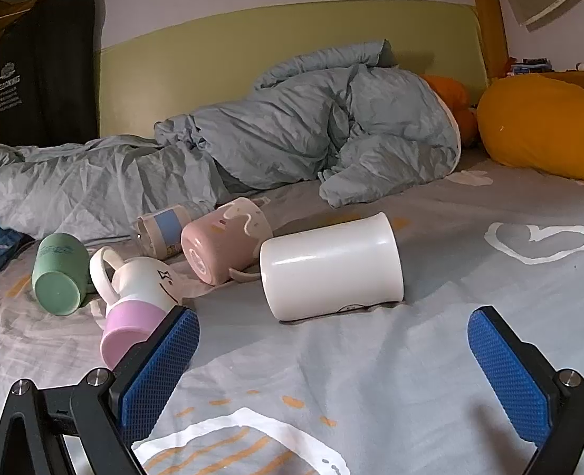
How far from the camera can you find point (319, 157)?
30.08 inches

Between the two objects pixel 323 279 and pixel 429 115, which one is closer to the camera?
pixel 323 279

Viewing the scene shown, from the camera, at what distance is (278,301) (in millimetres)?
261

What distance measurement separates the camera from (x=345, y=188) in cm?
56.4

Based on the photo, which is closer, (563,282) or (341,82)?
(563,282)

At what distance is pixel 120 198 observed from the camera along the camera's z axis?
58.7cm

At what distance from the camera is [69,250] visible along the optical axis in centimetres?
36.9

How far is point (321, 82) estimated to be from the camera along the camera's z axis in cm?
74.0

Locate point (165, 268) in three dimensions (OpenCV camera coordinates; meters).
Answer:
(-0.126, 0.032, 0.306)

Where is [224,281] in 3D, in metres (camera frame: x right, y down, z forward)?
(-0.079, 0.051, 0.373)

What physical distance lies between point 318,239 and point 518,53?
1.220 metres

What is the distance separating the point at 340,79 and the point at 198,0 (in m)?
0.590

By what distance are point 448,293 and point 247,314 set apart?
0.603 feet

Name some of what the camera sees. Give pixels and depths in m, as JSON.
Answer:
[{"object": "white cup", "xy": [332, 267], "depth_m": 0.252}, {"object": "green cup", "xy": [59, 273], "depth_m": 0.331}]

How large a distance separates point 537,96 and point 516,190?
273 mm

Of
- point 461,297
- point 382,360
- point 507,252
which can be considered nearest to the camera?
point 382,360

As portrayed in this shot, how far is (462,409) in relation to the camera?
0.484 feet

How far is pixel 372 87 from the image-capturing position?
29.31 inches
